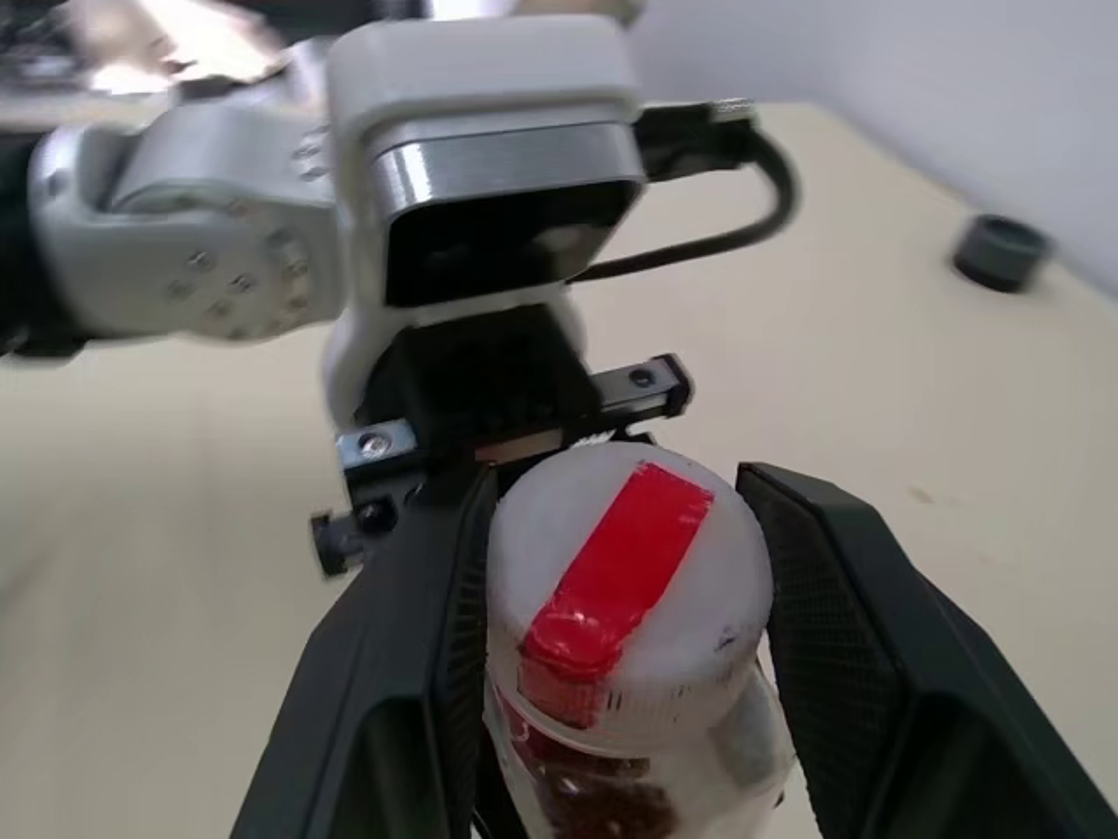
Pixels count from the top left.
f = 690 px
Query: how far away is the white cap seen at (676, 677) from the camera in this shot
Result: From the lens, the white cap seen at (676, 677) is about 7.9 centimetres away.
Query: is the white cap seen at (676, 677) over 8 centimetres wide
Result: No.
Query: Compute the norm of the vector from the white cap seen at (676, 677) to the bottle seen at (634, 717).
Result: The bottle seen at (634, 717) lies at a distance from the white cap seen at (676, 677) of about 0.8 centimetres.
